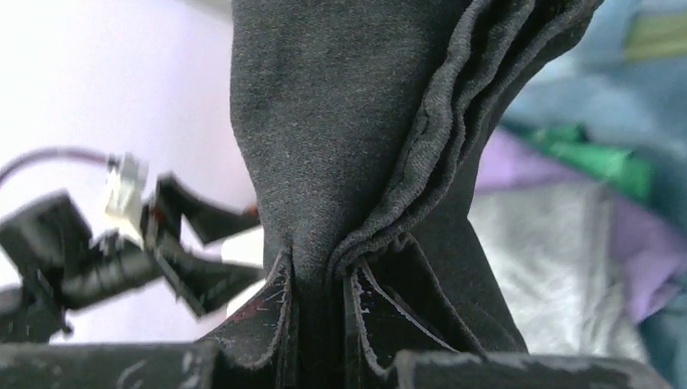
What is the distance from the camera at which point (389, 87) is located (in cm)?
13.0

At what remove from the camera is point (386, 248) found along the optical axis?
12.9 cm

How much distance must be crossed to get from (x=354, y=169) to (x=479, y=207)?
0.36 meters

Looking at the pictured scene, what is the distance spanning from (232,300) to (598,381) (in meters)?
0.45

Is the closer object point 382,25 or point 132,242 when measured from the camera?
point 382,25

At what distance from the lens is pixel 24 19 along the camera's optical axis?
0.65 meters

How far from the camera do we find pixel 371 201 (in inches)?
4.83

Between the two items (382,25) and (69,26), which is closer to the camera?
(382,25)

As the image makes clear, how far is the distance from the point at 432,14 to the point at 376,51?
0.02m

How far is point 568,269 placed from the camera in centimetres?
38.5

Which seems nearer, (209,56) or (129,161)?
(129,161)

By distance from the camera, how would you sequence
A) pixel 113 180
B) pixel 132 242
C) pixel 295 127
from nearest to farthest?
pixel 295 127
pixel 113 180
pixel 132 242

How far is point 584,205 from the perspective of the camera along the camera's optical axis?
389 mm

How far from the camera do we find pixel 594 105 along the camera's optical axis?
390 millimetres

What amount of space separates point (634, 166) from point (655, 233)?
65 millimetres

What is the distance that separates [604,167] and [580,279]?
10.7 cm

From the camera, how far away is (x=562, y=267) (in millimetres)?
389

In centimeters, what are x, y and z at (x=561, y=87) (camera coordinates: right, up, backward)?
(19.6, 9.6, -38.9)

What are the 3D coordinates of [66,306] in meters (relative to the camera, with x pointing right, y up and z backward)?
(-0.277, -0.112, -0.428)

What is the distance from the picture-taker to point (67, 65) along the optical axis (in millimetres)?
689

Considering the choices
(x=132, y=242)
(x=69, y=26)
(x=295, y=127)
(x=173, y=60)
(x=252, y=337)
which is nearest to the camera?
(x=252, y=337)

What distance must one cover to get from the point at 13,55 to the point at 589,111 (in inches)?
30.66

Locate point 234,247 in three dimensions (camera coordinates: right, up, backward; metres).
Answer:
(-0.198, -0.097, -0.788)
